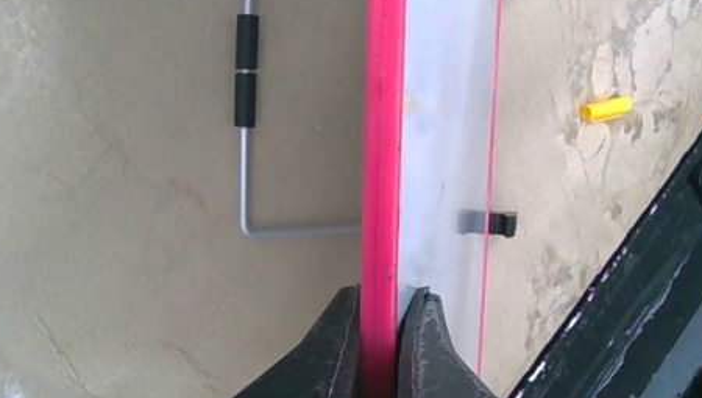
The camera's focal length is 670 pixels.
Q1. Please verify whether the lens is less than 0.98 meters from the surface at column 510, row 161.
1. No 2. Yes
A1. 2

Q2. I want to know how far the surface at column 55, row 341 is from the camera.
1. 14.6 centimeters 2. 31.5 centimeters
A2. 2

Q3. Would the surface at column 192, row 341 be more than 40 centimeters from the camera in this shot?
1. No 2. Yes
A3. 1

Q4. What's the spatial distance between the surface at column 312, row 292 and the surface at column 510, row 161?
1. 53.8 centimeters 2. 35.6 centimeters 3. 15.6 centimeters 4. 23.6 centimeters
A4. 3

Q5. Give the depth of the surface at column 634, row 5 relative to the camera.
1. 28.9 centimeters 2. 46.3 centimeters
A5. 2

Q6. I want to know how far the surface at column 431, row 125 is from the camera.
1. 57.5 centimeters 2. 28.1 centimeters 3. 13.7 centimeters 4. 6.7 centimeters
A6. 3

